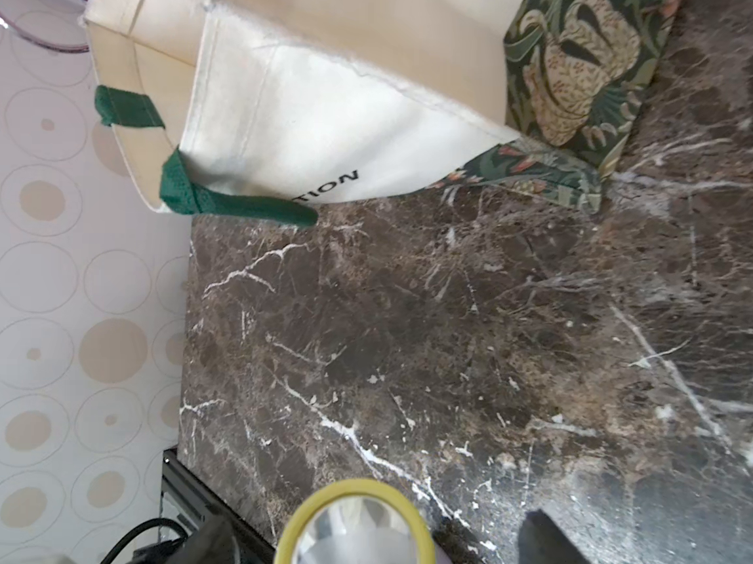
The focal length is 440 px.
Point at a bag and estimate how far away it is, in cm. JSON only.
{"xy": [340, 49], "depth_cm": 16.3}
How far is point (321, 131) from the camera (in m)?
0.206
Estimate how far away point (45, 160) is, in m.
0.691
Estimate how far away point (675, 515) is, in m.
0.238
